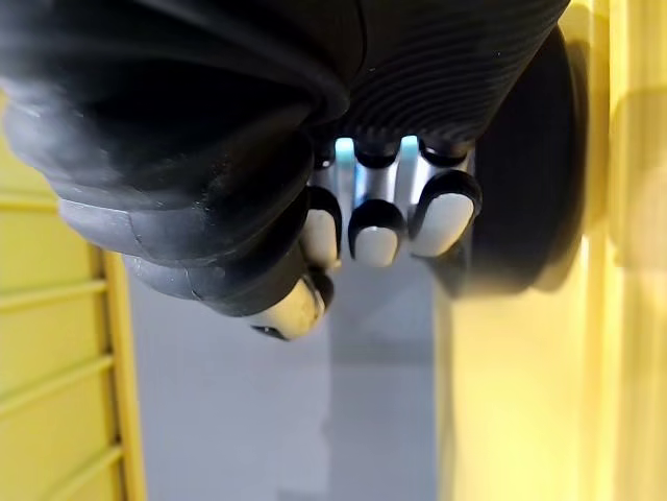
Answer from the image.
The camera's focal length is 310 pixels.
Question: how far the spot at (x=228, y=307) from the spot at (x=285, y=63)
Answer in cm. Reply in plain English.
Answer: About 5.7 cm.

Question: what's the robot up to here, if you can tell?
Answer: Unclear, maybe reaching or moving between yellow structures

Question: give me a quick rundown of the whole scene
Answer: A black robotic hand with ribbed sections and whitish fingertips comes in from the top, with small bluish-white glints between the fingers. Below it is a plain grey surface, with a ribbed yellow structure on the left and a blurry, glossy yellow one on the right. A dark rounded shape sits just right of the fingers, and nothing is clearly being held.

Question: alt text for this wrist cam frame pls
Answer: A black robotic hand with pale fingertips hangs over a grey surface between yellow structures.

